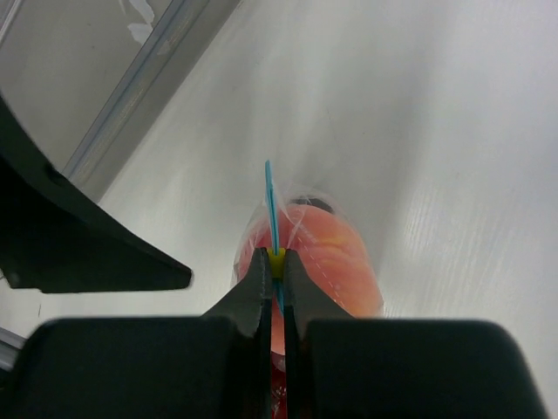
**distance camera point 352,171
Tell me briefly.**
Point 352,171 has a depth from the camera of 27.6 centimeters.

**Which one is less deep in the scene, point 9,141 or point 544,275? Tell me briefly.**
Looking at point 9,141 and point 544,275, the camera sits closer to point 9,141.

**Guess how far point 337,187 is from the lens. Tell me briefly.**
The distance between the lens and point 337,187 is 28.1 centimeters.

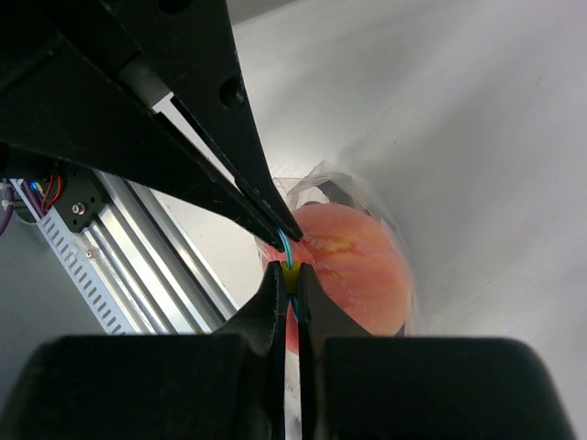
**distance camera point 376,123
Tell me briefly.**
Point 376,123 has a depth from the camera of 30.0 centimeters.

**Which one is less deep in the scene, point 316,55 or point 120,170? Tell me briefly.**
Looking at point 316,55 and point 120,170, the camera sits closer to point 120,170.

**Guess how far point 442,253 is from the lens. Tell me briefly.**
The distance between the lens and point 442,253 is 29.2 centimeters.

